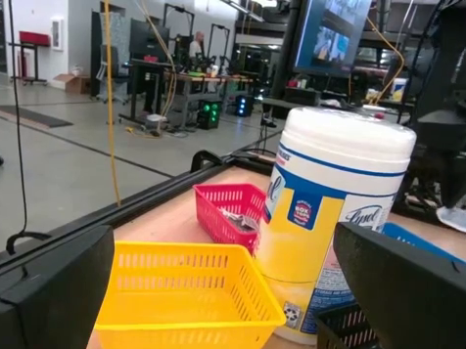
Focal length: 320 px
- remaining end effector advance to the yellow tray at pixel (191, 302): 16.7 centimetres
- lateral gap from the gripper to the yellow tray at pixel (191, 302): left: 1.2 centimetres
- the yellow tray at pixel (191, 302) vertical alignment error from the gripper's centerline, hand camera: down: 17.6 centimetres
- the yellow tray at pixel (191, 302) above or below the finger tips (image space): below
